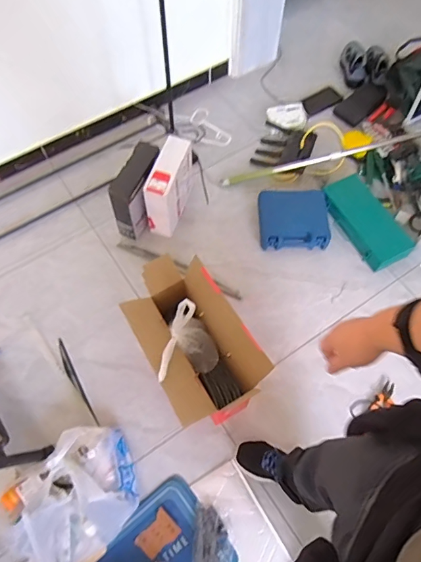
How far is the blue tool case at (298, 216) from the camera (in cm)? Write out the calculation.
Opposite edges: (258, 219), (328, 219)
Real size ~ 25.3 cm
Size in pixels = 328 - 258 = 70 px
Focal length ~ 430 px
Distance = focal length * real size / size in pixels = 430 * 25.3 / 70 = 155.4 cm
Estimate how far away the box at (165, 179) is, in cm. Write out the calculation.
Opposite edges: (187, 140), (151, 232)
Real size ~ 34.3 cm
Size in pixels = sqrt((187 - 151)**2 + (232 - 140)**2) = 99 px
Distance = focal length * real size / size in pixels = 430 * 34.3 / 99 = 149.0 cm
